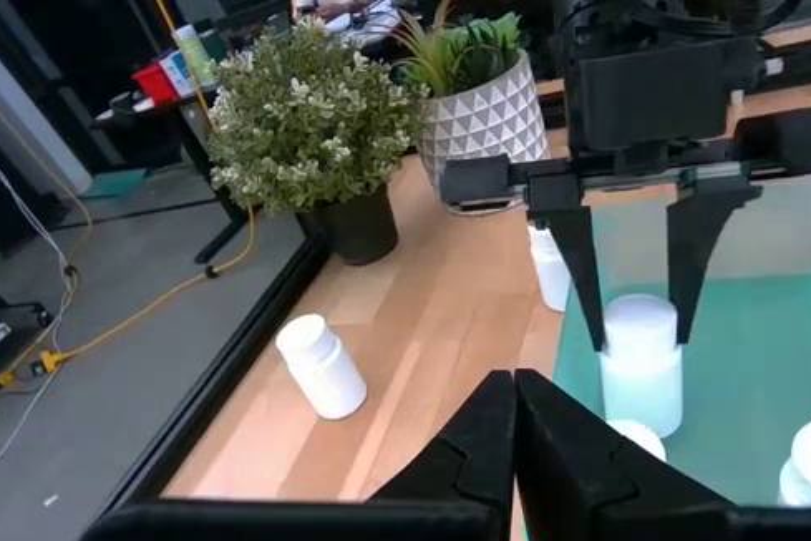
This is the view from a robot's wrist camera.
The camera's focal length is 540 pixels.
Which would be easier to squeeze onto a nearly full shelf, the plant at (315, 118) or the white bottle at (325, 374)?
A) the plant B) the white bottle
B
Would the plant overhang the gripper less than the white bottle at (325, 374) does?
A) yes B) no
B
